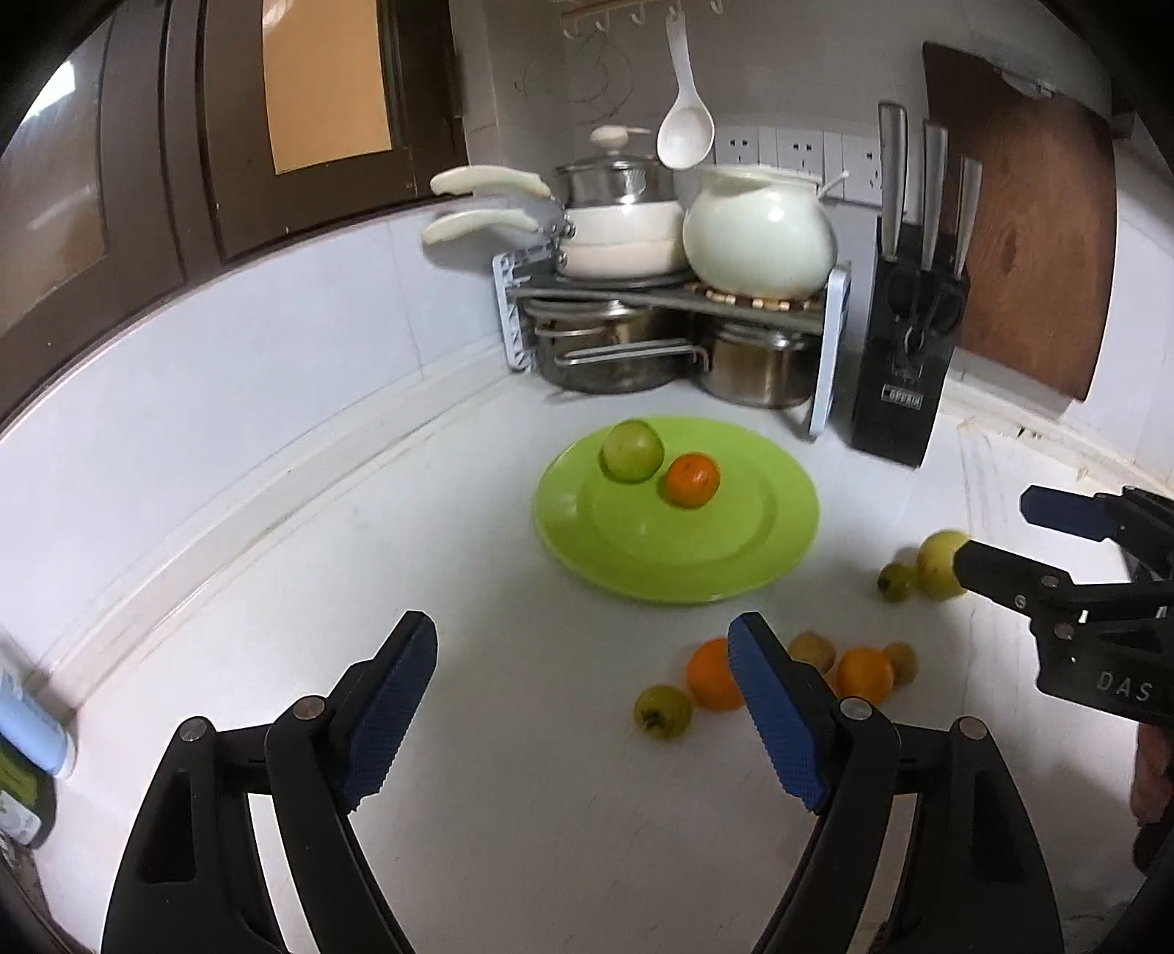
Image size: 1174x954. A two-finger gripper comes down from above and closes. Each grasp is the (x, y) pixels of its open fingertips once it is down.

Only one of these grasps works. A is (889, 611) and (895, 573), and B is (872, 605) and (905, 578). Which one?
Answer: A

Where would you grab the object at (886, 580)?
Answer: [[876, 569], [903, 615]]

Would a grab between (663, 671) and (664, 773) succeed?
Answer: Yes

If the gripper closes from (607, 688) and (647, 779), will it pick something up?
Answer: No

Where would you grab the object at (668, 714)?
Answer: [[614, 715], [709, 724]]

